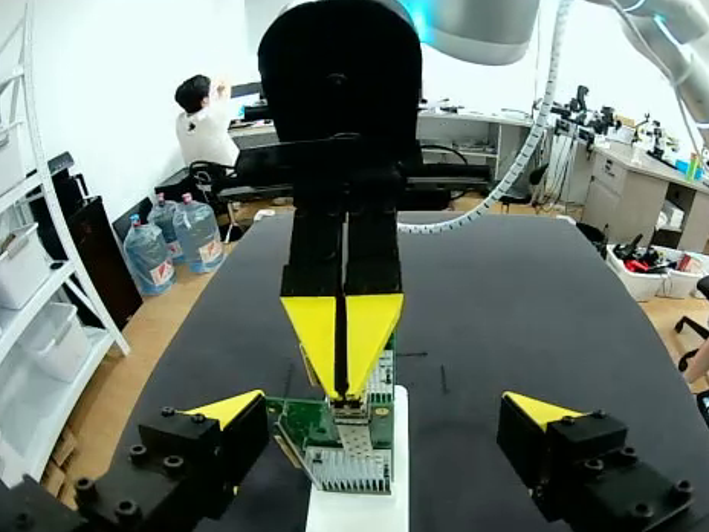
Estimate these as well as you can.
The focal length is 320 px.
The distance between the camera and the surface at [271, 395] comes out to 0.310 m.
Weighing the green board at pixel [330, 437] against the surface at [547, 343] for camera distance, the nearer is the green board at pixel [330, 437].
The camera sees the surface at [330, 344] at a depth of 0.116 m.
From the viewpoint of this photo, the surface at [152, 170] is 2.047 m away.
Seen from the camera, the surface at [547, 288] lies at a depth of 0.416 m.
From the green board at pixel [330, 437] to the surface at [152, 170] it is 2.589 m.
